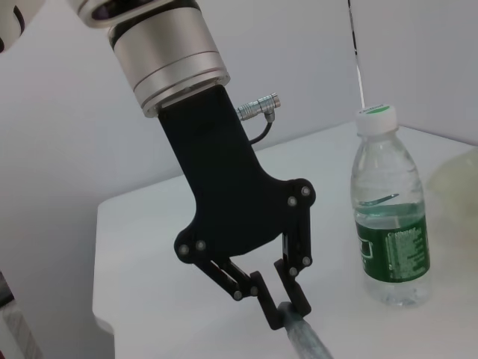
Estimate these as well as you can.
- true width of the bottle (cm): 6
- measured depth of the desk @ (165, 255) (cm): 61
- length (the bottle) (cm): 18
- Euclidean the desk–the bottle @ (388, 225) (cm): 33
